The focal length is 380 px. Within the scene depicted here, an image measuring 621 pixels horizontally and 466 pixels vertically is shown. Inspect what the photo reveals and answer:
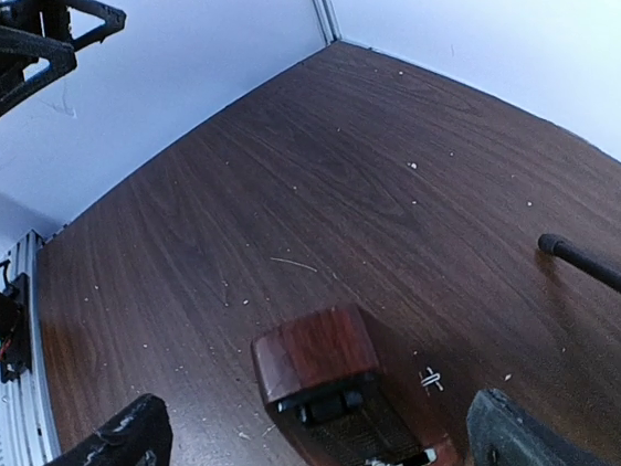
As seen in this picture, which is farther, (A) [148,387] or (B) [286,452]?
(A) [148,387]

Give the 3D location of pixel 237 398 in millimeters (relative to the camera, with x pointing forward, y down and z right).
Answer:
(307, 147, -65)

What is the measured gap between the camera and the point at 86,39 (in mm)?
241

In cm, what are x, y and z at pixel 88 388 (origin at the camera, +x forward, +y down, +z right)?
(35.2, 17.9, -25.2)

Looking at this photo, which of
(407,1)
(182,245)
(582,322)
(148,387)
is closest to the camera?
(582,322)

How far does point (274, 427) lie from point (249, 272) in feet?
0.540

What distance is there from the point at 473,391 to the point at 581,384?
0.091m

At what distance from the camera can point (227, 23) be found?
59.3cm

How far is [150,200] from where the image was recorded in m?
0.521

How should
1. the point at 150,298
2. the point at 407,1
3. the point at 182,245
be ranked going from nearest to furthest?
the point at 150,298
the point at 182,245
the point at 407,1

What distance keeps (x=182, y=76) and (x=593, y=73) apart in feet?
2.074

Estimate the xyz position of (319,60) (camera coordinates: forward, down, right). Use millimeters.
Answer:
(635, -315, 17)

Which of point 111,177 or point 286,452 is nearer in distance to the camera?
point 286,452

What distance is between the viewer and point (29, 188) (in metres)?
0.549

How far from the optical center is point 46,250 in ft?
1.778

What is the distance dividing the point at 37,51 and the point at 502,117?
0.480 meters

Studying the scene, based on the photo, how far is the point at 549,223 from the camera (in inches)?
12.39

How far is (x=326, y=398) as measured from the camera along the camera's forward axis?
10.4 centimetres

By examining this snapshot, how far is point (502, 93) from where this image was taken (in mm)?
446

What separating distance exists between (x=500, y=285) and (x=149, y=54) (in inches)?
24.35

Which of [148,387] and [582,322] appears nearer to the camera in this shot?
[582,322]

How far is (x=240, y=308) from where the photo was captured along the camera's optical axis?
14.37 inches

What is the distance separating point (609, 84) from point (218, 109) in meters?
0.645
